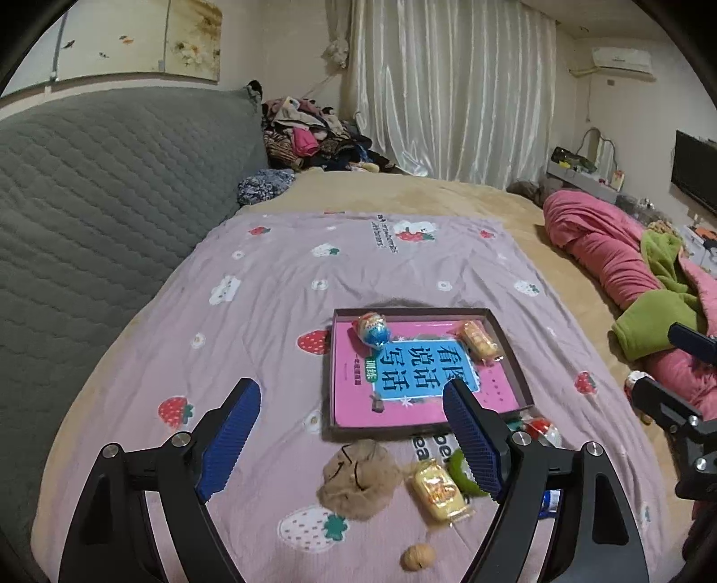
Input: I need the actual distance from point (x=403, y=87) to point (x=435, y=532), not the on-screen one. In centimetres, please. Leave out the unit.
Output: 271
Input: point (x=403, y=87) or point (x=289, y=141) nearer to camera
Output: point (x=289, y=141)
Input: I'm wondering how far point (x=211, y=296) is from point (x=289, y=141). In centimetres, please. Leave out the unit.
Output: 138
